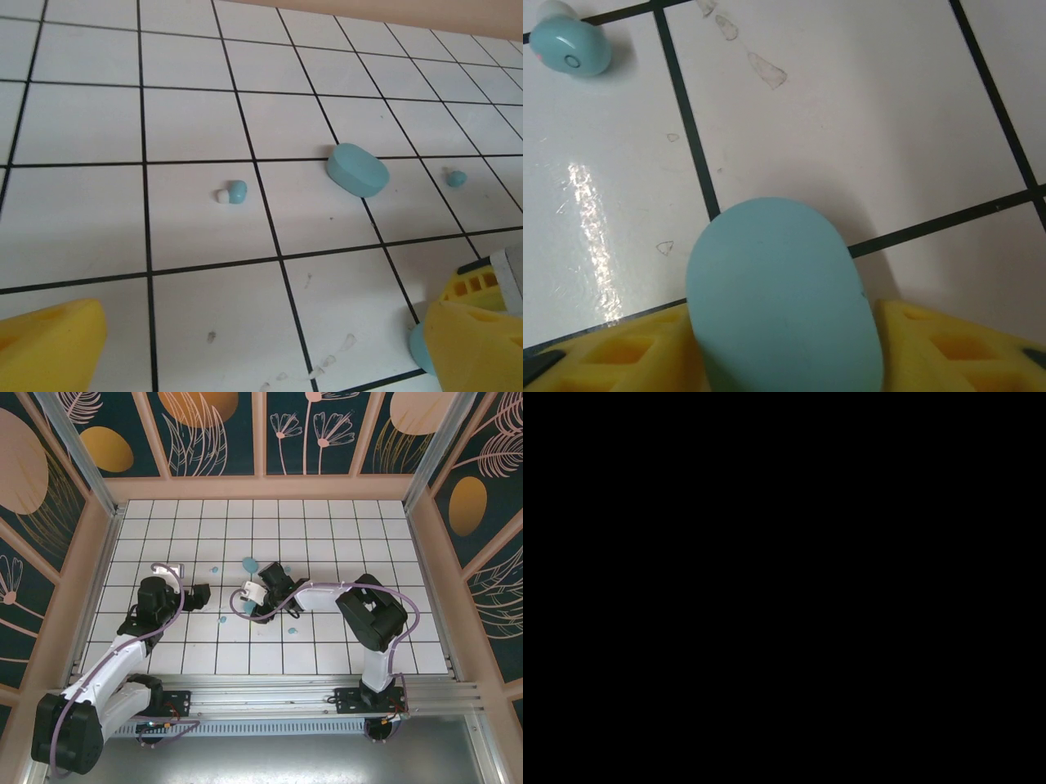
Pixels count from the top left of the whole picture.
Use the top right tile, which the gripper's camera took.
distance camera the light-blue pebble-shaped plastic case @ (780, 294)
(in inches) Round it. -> Estimated at 3 in.
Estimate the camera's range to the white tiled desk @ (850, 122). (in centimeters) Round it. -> Somewhere near 11 cm.
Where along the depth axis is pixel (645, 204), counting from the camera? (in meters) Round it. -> Roughly 0.10 m from the viewpoint.
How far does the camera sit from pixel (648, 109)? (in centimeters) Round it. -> 11 cm.
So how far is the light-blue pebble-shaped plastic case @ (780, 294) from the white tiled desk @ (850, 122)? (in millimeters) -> roughly 61 mm
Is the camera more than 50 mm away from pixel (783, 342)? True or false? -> true
